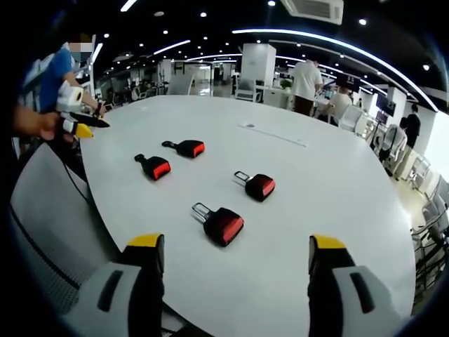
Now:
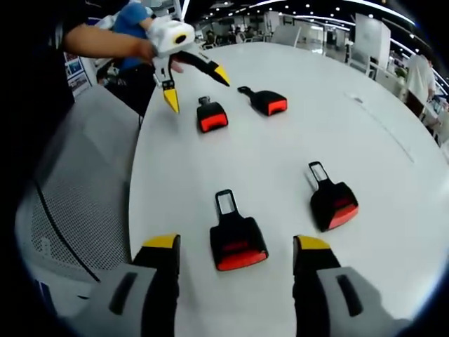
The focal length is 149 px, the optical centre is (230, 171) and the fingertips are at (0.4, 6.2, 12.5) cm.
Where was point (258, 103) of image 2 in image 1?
[183, 151]
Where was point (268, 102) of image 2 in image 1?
[192, 148]
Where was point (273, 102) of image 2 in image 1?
[196, 147]
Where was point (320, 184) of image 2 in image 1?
[246, 180]
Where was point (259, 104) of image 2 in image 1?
[185, 151]
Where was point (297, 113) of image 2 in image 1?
[213, 150]
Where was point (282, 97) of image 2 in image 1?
[200, 142]
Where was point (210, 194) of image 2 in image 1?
[184, 212]
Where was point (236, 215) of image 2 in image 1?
[212, 211]
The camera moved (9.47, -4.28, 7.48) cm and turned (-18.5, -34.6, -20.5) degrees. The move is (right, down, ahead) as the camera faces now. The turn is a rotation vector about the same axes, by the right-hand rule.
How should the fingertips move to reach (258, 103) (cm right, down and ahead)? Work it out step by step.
Same point in image 1: (183, 151)
Lens distortion: too large to triangulate
Estimated depth ≈ 26.1 cm
Right of the camera ≈ 5.4 cm
Down from the camera ≈ -13.1 cm
From the fingertips = (right, down, depth) - fingertips = (5.4, -13.1, 26.1) - (0.4, 6.2, 12.5) = (5.0, -19.3, 13.6) cm
Between the fingers? no
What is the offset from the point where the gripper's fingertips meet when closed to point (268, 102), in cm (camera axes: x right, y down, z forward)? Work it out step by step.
Same point in image 1: (192, 148)
Lens distortion: too large to triangulate
Estimated depth ≈ 23.6 cm
Right of the camera ≈ 6.7 cm
Down from the camera ≈ -12.3 cm
From the fingertips = (right, down, depth) - fingertips = (6.7, -12.3, 23.6) - (0.4, 6.2, 12.5) = (6.3, -18.5, 11.1) cm
Between the fingers? no
